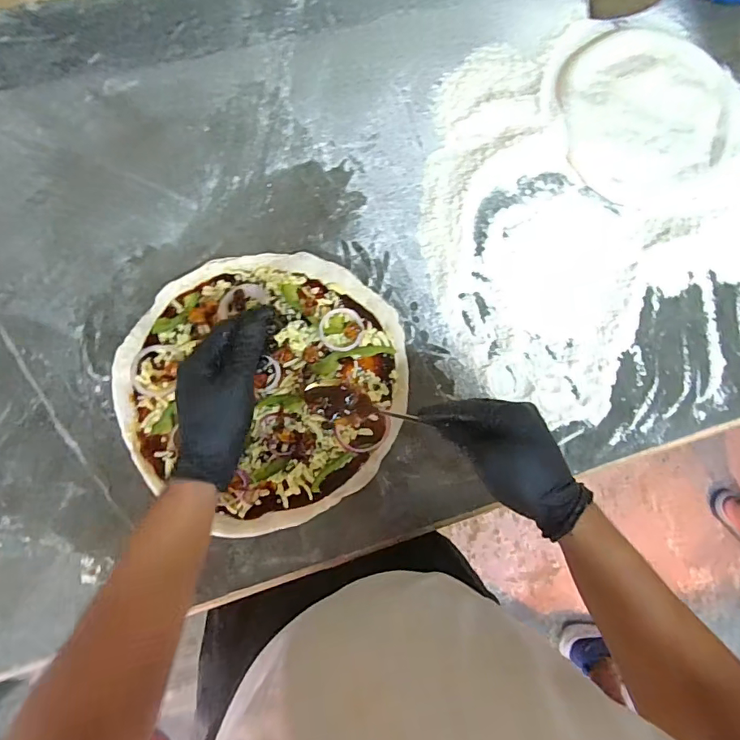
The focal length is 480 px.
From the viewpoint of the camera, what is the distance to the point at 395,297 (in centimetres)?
55.7

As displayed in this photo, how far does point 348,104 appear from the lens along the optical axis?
1.877ft

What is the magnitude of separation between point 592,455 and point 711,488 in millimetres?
1286

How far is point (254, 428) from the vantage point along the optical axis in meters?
0.52

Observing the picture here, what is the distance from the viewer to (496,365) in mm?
554

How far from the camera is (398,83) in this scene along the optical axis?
579 mm

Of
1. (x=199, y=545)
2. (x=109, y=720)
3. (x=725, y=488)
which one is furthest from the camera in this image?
(x=725, y=488)

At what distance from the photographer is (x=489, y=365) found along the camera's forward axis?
554 mm

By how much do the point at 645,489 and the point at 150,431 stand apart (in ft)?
5.03

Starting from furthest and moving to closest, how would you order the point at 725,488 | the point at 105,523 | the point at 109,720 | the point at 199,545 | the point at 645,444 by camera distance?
the point at 725,488 → the point at 645,444 → the point at 105,523 → the point at 199,545 → the point at 109,720

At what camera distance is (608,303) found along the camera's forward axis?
56.5 centimetres

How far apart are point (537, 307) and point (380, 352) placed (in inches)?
7.79

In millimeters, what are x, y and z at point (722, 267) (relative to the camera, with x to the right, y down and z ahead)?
(443, -129, 590)

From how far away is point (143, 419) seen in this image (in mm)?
510

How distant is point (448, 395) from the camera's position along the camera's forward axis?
549 millimetres

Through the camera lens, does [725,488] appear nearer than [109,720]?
No

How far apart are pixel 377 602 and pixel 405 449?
0.518ft

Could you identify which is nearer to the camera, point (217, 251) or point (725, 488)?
point (217, 251)

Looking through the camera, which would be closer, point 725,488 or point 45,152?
point 45,152

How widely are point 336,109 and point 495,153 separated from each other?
7.83 inches

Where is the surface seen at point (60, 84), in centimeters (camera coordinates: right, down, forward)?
(-35.2, -32.5, 54.0)

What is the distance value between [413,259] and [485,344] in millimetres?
131

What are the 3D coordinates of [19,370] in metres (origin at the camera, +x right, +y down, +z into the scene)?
(-0.370, 0.000, 0.510)
